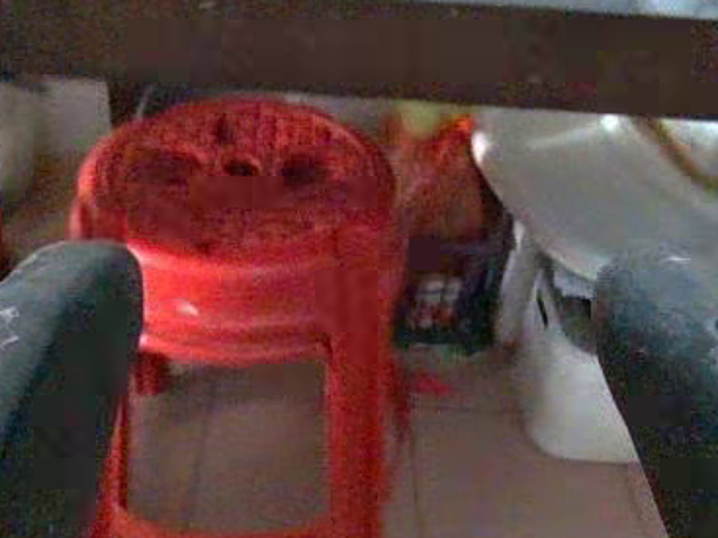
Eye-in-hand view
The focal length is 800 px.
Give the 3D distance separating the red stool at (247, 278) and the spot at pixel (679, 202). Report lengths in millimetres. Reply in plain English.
The distance of the red stool at (247, 278) from the spot at pixel (679, 202) is about 634 mm.

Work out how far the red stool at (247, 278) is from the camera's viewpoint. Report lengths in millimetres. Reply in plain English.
Seen from the camera, the red stool at (247, 278) lies at a depth of 613 mm.

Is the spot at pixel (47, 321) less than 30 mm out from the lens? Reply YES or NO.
NO

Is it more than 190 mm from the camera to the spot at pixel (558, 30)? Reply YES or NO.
YES

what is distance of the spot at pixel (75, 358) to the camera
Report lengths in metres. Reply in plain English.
From where the picture was taken, the spot at pixel (75, 358) is about 0.076 m away.

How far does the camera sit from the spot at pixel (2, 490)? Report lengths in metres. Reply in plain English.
The spot at pixel (2, 490) is at a depth of 0.062 m.

